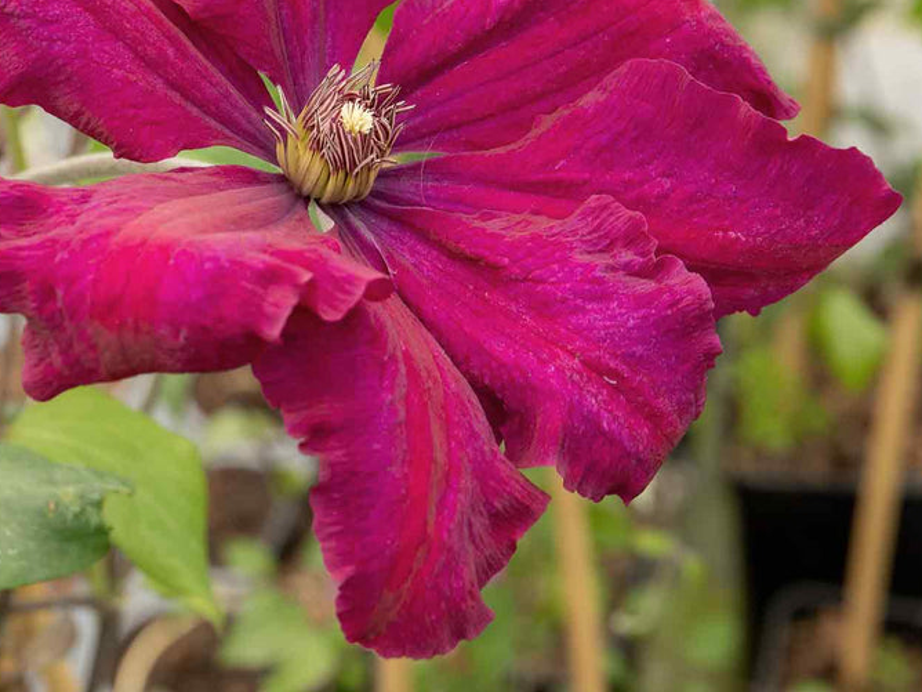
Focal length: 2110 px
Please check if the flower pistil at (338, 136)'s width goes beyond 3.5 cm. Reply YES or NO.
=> NO
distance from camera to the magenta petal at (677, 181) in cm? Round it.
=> 26
